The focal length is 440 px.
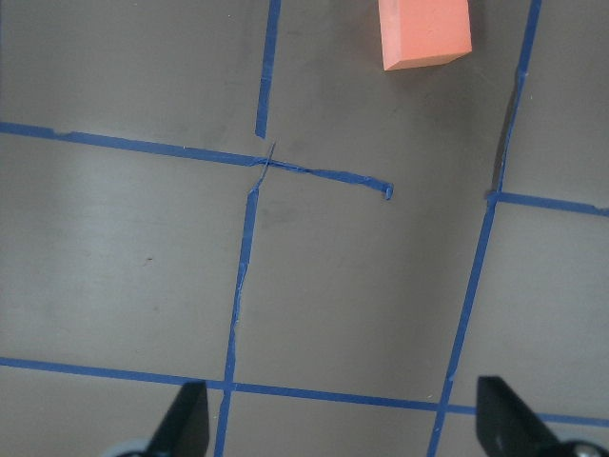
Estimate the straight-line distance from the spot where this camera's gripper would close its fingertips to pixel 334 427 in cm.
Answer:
36.8

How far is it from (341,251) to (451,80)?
0.638 ft

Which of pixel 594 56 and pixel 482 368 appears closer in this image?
pixel 594 56

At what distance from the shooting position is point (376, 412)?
48.8cm

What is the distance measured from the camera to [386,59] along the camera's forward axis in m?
0.396

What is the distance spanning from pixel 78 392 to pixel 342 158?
1.211 feet

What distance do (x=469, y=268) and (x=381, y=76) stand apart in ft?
0.700

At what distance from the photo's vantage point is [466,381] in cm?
48.5

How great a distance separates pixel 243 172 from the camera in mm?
425

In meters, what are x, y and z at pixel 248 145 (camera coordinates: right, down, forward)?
(-0.054, -0.081, 0.420)

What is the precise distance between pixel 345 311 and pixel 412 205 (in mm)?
129

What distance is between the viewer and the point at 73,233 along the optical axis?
431mm

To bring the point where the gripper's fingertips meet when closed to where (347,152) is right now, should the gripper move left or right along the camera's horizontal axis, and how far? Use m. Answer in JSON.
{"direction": "right", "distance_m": 0.028}

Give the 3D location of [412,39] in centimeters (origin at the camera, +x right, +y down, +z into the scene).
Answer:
(8.5, -15.1, 35.1)

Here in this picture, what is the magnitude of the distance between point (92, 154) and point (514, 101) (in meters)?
0.404

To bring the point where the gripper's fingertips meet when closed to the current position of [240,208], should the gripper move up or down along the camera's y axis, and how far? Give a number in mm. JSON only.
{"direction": "up", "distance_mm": 79}

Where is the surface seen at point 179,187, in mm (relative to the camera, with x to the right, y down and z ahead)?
(-122, -41, 426)

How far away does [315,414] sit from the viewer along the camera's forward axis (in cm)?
48.5

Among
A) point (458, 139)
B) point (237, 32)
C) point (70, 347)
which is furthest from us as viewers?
point (70, 347)

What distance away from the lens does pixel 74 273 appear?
17.29 inches

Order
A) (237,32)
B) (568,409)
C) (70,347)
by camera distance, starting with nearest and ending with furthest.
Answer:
(237,32), (70,347), (568,409)

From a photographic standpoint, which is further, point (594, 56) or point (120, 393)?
point (120, 393)

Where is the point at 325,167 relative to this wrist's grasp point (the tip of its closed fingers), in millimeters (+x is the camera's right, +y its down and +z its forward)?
(7, -119, 267)

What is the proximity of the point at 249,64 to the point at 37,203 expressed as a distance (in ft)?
0.795

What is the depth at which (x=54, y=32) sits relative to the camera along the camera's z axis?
391 mm

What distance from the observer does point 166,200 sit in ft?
1.403

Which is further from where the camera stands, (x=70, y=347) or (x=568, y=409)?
(x=568, y=409)
